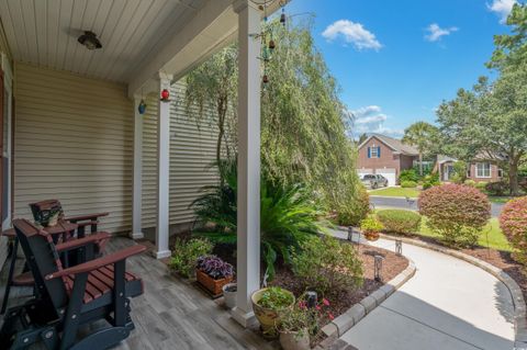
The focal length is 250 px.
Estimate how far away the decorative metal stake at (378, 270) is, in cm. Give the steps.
Edges: (378, 254), (378, 282)
Real size ~ 34.8 cm
Size in the image = 282 - 254 = 28 px
Distance = focal length * real size / size in the image = 250 * 34.8 / 28 = 310.7 cm
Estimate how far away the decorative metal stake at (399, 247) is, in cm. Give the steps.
Edges: (398, 239), (398, 254)
Real size ~ 25.4 cm
Size in the image = 254 - 239 = 15 px
Distance = focal length * real size / size in the image = 250 * 25.4 / 15 = 423.3 cm
